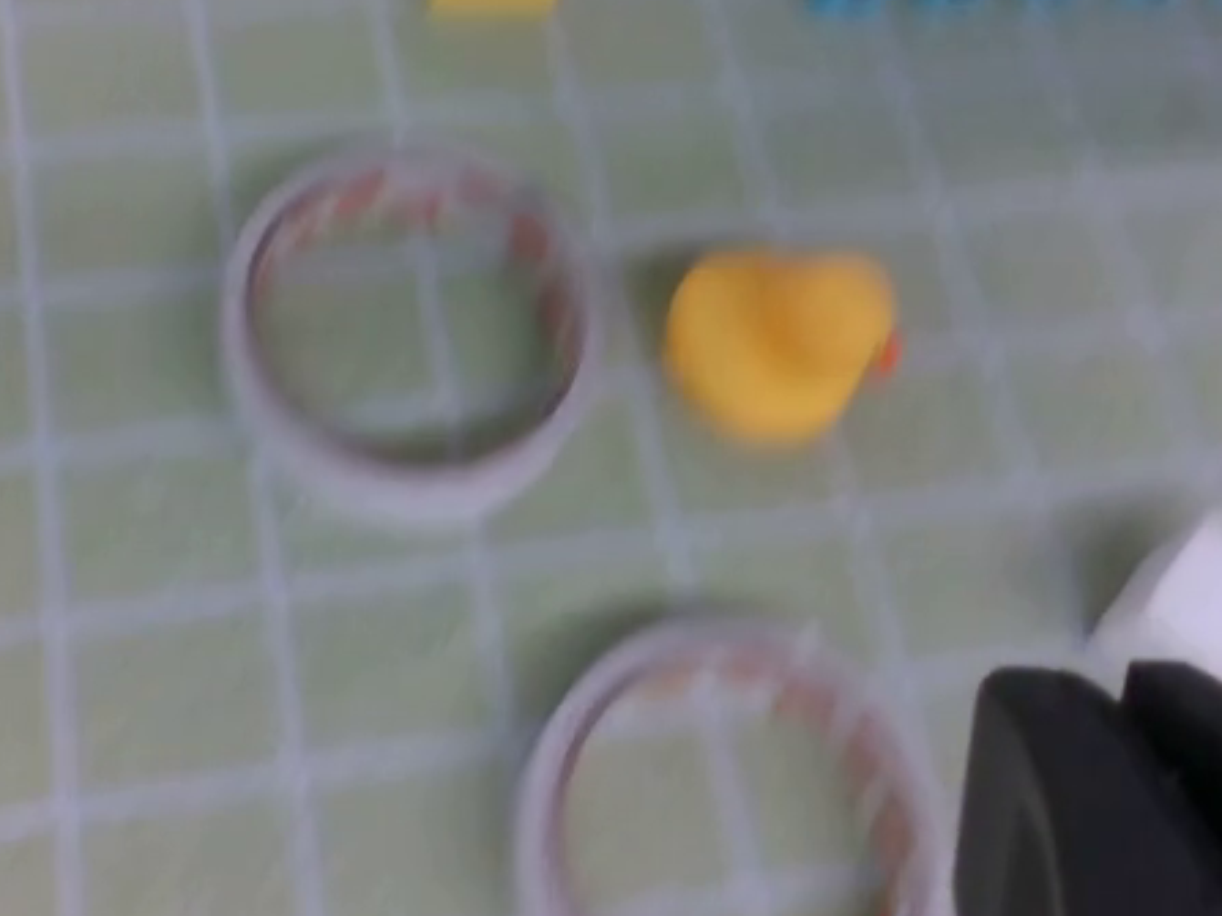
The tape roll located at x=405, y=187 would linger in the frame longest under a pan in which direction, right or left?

Left.

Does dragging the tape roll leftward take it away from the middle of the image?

Yes.

